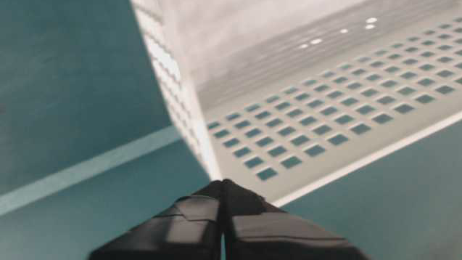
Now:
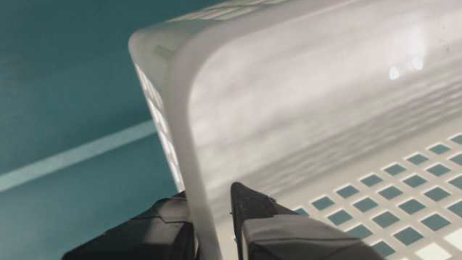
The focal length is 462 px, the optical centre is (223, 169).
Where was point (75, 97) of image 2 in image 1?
[136, 77]
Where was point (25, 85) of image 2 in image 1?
[76, 62]
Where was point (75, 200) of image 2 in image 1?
[134, 202]
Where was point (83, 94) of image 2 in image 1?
[146, 73]
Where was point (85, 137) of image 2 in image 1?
[146, 126]
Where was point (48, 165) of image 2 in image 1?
[103, 161]
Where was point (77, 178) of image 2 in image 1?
[137, 176]
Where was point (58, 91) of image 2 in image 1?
[115, 69]
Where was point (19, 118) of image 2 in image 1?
[68, 104]
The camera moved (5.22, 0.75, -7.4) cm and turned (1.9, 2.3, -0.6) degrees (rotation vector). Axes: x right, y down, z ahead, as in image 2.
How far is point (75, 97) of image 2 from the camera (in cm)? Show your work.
In image 1: (136, 77)
Lens distortion: small
Without the rotation = (136, 77) rotated by (-1.9, -2.3, 0.6) degrees = (118, 91)
Parallax in x = 118 - 75 = 43 px
Pixels from centre = 118 - 223 = -105 px
Depth = (focal length * move right - pixels from centre * move ahead) / parallax = (462 * 5.22 - (-105) * (-7.4)) / 43 = (2411.64 - 777) / 43 = 1634.64 / 43 = 38.0 cm
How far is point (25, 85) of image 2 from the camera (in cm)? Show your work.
In image 1: (76, 62)
Lens distortion: small
Without the rotation = (76, 62) rotated by (-1.9, -2.3, 0.6) degrees = (58, 75)
Parallax in x = 58 - 25 = 33 px
Pixels from centre = 58 - 223 = -165 px
Depth = (focal length * move right - pixels from centre * move ahead) / parallax = (462 * 5.22 - (-165) * (-7.4)) / 33 = (2411.64 - 1221) / 33 = 1190.64 / 33 = 36.1 cm
